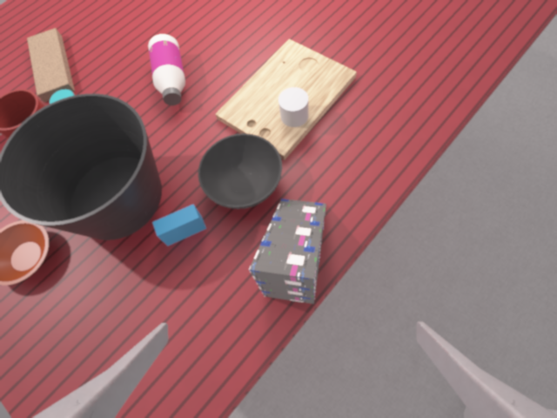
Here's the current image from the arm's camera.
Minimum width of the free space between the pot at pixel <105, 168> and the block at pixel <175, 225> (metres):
0.022
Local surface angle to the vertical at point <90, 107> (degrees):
12
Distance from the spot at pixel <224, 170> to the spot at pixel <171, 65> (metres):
0.209
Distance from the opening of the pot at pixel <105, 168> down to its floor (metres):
0.118
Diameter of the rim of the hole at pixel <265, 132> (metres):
0.019
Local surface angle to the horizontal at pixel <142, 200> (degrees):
78
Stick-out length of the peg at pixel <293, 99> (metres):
0.040
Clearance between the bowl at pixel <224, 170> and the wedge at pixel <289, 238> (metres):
0.019
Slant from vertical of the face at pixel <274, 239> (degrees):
48
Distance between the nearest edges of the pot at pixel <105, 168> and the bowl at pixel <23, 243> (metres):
0.028
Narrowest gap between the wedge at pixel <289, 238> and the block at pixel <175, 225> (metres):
0.103
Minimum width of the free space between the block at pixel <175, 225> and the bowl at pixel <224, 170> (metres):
0.022
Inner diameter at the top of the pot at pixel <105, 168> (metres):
0.189
